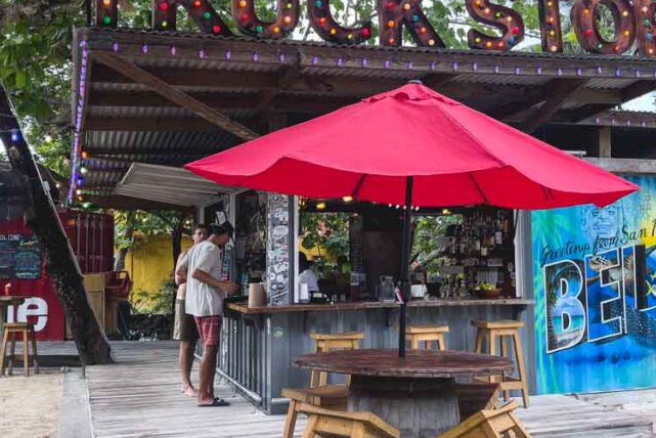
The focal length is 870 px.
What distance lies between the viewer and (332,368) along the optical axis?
4.41 metres

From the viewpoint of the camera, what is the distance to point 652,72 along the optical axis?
7.45 metres

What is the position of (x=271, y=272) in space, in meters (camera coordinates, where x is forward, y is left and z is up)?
(7.82, 0.50, -0.48)

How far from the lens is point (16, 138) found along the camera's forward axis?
37.9 ft

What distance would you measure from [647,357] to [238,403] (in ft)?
14.2

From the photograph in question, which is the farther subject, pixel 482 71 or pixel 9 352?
pixel 9 352

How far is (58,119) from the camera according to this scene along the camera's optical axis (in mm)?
13768

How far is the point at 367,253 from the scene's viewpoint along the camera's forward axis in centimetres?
1197

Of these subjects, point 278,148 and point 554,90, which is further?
point 554,90

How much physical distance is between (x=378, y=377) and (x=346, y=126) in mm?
1287

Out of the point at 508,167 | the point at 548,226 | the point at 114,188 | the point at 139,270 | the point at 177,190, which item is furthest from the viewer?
the point at 139,270

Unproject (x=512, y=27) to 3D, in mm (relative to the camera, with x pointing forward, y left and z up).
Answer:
(7496, -1620, 1687)

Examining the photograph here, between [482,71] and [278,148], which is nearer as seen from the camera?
[278,148]

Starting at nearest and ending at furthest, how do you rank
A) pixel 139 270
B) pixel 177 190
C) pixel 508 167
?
pixel 508 167 → pixel 177 190 → pixel 139 270

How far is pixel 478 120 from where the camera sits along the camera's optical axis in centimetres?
443

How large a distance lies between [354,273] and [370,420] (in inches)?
224

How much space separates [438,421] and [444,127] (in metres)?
1.49

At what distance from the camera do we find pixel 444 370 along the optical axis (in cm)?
417

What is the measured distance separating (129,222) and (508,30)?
15.1 metres

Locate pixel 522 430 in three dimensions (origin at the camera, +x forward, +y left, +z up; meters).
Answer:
(4.36, -0.97, -1.06)

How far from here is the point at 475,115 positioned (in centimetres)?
454

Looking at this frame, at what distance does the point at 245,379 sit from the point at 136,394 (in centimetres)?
117

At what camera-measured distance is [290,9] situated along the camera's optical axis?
6.96 meters
